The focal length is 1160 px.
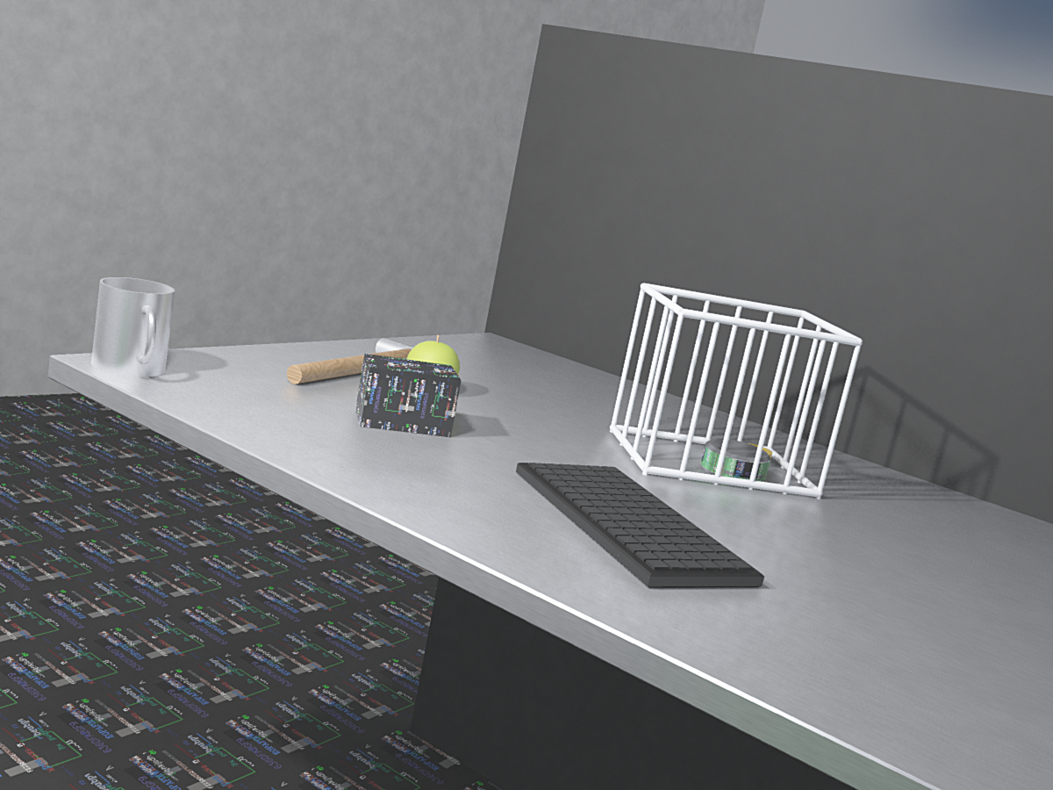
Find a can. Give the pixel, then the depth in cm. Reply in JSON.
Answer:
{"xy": [734, 459], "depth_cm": 144.4}

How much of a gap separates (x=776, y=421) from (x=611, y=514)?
0.508 meters

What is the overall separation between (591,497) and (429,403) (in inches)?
10.34

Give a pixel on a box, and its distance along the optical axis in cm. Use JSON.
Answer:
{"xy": [407, 395], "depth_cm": 137.6}

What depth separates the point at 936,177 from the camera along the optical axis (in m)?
1.613

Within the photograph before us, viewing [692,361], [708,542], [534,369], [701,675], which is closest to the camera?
[701,675]

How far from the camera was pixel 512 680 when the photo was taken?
213.7cm

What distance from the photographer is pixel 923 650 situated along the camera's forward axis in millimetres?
1037

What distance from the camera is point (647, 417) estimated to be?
1.579 meters

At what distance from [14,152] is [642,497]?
3044mm

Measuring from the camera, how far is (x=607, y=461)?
1.435 metres

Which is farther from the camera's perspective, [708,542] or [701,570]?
[708,542]

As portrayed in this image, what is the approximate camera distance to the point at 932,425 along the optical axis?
1642 mm

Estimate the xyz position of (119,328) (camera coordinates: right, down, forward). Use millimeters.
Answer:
(-484, -79, 1376)

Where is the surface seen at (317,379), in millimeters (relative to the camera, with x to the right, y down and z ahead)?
(-277, -20, 1529)

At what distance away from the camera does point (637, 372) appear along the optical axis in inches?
58.95

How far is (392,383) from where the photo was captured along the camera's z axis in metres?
1.368

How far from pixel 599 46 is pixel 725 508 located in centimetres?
92.7

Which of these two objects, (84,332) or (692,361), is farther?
(84,332)
